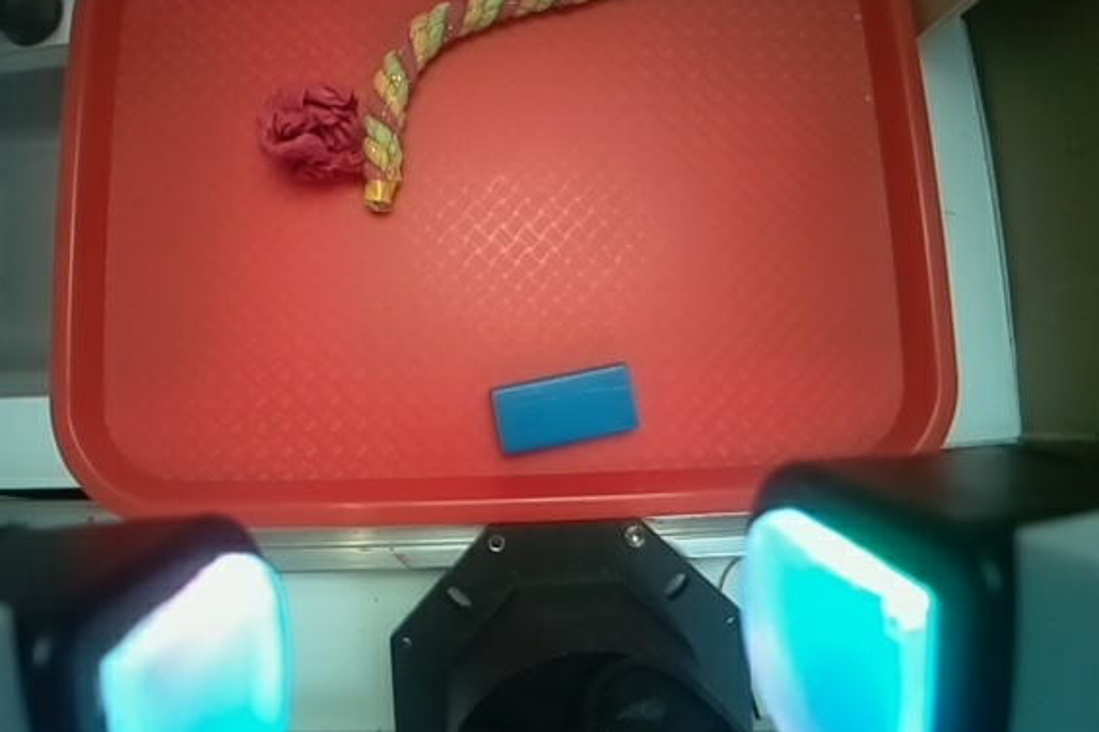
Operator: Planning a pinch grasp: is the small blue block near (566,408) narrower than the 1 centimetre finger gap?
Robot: no
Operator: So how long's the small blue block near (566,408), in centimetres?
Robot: around 6.3 centimetres
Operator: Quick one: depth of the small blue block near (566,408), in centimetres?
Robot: around 28.3 centimetres
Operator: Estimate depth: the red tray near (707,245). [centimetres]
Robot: around 29.9 centimetres
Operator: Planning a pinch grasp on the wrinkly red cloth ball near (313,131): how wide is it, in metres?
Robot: around 0.046 metres
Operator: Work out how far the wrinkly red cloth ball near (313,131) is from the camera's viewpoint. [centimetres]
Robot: around 28.3 centimetres
